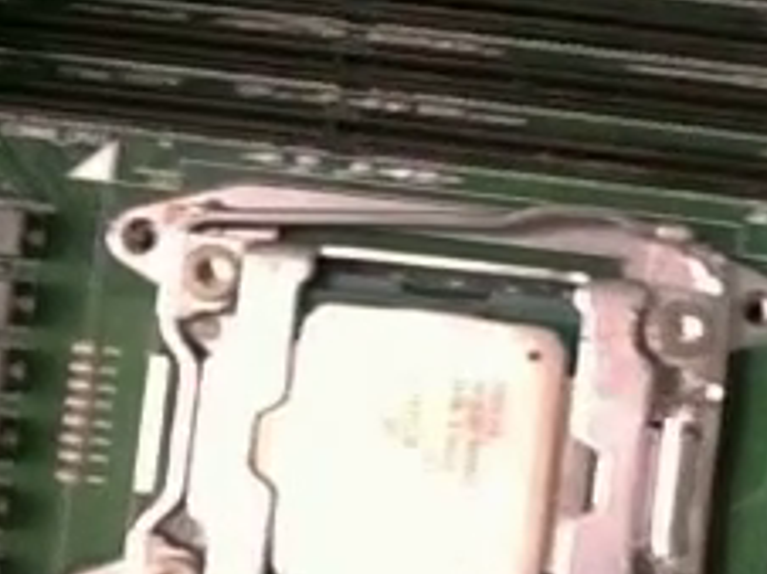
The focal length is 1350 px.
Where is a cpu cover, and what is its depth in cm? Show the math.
Location: (660, 436)
Edge pixels: (147, 420), (709, 491)
Size in pixels = √((709 - 147)² + (491 - 420)²) = 566 px
Actual size ≈ 8.3 cm
Depth = focal length × actual size / size in pixels = 1350 × 8.3 / 566 = 19.8 cm
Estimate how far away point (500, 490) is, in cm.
19.4
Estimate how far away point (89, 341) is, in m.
0.205
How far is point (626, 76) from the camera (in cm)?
20.1
